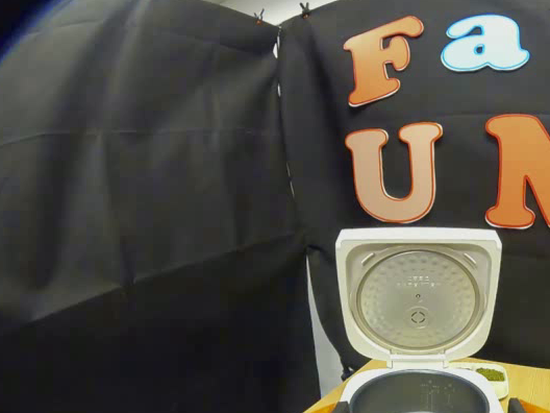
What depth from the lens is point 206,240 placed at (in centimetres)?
89.5

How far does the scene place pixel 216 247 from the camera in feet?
2.99

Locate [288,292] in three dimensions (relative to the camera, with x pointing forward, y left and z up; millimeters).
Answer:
(1125, -38, -331)

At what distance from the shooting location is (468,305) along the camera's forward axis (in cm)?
40.7

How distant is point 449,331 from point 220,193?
0.73 meters

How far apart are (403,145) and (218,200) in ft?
1.75

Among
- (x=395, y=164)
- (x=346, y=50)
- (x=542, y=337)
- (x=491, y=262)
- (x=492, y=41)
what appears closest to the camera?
(x=491, y=262)

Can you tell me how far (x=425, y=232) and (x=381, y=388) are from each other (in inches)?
11.72

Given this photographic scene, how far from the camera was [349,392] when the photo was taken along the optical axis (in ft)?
1.42

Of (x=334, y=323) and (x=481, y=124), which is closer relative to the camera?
(x=481, y=124)

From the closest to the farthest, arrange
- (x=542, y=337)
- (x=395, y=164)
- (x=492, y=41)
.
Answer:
1. (x=542, y=337)
2. (x=492, y=41)
3. (x=395, y=164)

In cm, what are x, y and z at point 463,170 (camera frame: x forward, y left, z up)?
(71.1, -43.7, 11.6)

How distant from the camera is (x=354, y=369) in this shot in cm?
115.5

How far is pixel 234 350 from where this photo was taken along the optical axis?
935mm

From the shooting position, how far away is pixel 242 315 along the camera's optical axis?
0.96m

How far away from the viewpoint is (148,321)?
0.73 meters

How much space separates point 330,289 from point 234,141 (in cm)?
66.6

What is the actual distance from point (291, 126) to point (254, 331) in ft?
2.57

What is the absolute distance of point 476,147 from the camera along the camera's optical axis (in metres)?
0.68

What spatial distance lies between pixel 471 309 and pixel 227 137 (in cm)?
86.2

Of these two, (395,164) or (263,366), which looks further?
(263,366)

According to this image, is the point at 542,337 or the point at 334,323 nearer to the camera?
the point at 542,337

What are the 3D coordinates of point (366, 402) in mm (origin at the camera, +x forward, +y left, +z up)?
(419, -117, -339)
